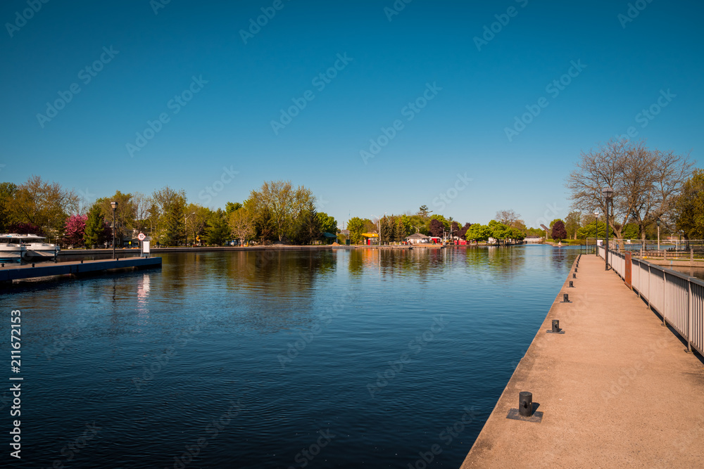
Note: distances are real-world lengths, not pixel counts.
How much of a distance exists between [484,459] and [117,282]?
1149 inches

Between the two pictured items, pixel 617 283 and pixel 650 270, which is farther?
pixel 617 283

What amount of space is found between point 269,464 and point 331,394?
246cm

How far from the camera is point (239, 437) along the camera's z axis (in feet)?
21.1

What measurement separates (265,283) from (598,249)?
46041 mm

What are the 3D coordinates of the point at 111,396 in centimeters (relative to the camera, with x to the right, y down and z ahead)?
(-430, 289, 805)

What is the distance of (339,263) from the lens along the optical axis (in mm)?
49250

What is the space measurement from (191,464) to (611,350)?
795 cm

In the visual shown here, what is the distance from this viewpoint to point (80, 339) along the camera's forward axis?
40.6 feet

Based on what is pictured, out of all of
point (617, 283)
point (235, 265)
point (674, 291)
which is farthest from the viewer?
point (235, 265)

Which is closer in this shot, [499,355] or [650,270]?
[499,355]

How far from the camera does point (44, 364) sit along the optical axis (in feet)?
32.7

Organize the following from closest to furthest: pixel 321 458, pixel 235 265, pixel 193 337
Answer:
1. pixel 321 458
2. pixel 193 337
3. pixel 235 265

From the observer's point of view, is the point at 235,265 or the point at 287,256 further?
the point at 287,256

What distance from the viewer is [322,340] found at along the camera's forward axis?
40.2 feet

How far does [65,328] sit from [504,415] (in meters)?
13.4

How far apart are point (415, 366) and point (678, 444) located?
5323mm

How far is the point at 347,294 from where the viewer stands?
22438 millimetres

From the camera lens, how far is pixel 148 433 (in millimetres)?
6586

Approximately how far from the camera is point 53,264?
103ft

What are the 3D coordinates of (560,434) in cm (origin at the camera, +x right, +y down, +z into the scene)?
(238, 228, 513)

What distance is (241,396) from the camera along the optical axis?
26.0 feet

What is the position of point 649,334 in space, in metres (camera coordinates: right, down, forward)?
(6.86, 2.31, 10.40)
